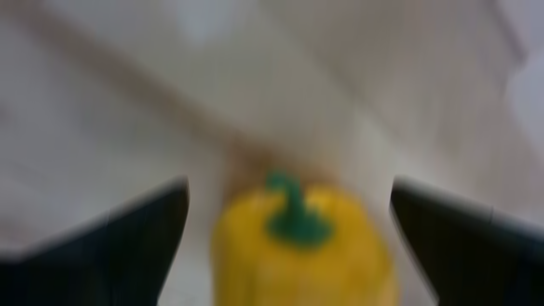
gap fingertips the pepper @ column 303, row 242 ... 2.6 cm.
